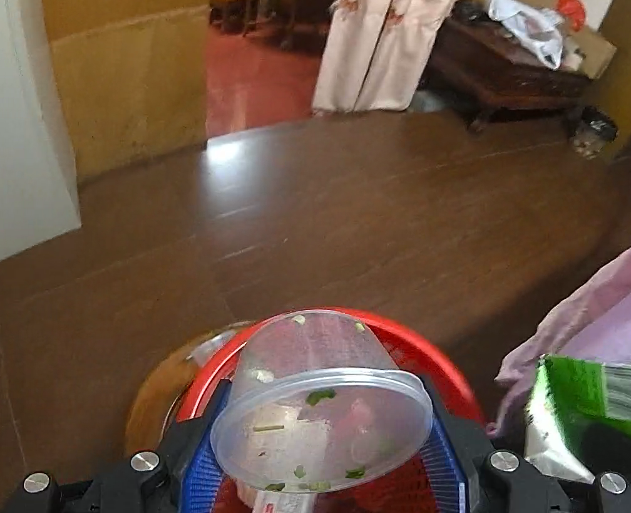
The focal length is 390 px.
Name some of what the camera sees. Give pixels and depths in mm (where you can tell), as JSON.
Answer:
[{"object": "round wooden stool", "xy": [150, 402], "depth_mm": 364}, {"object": "clear plastic cup", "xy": [319, 402]}, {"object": "dark wood floor", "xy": [325, 214], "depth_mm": 1161}, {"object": "carton", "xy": [607, 414]}]

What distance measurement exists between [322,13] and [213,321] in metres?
2.61

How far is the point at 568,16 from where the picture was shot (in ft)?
4.91

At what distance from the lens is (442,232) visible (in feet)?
3.92

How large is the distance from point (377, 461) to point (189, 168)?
1265 mm

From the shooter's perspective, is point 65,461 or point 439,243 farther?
point 439,243

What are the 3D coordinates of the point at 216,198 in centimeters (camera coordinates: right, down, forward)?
(-30.0, -17.9, 113.6)

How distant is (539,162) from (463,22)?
30.31 inches

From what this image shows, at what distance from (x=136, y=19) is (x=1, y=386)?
3.476ft

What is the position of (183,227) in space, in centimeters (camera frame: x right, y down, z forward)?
(-36.7, -8.4, 103.2)

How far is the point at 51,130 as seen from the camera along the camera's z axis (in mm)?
733

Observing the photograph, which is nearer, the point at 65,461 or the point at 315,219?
the point at 65,461

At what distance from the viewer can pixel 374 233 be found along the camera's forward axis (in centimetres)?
114.0

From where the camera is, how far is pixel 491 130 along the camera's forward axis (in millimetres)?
1719

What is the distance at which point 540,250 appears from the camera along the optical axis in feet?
4.04

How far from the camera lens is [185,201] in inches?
43.54

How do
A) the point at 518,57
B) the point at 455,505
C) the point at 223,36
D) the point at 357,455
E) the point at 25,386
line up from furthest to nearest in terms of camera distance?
the point at 223,36
the point at 518,57
the point at 25,386
the point at 357,455
the point at 455,505

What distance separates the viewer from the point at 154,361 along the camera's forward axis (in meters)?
0.77
